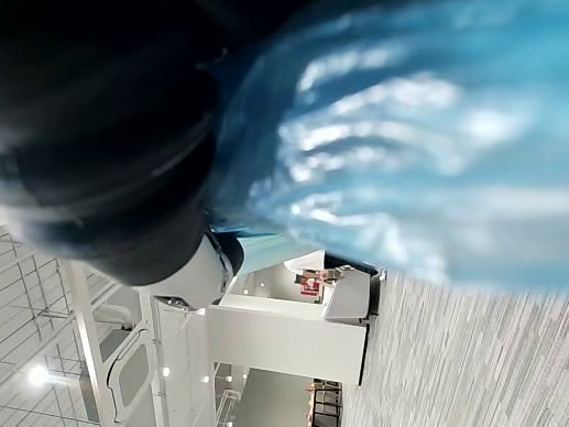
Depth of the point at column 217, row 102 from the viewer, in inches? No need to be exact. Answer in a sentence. From where the picture was taken, the point at column 217, row 102 is about 2 inches away.
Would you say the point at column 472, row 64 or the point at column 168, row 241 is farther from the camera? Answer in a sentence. Of the point at column 472, row 64 and the point at column 168, row 241, the more remote from the camera is the point at column 168, row 241.
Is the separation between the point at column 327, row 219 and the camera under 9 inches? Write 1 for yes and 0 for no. 1
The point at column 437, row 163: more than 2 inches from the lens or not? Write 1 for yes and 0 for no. 1
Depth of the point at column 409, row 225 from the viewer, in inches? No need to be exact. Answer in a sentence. Looking through the camera, the point at column 409, row 225 is about 4 inches away.
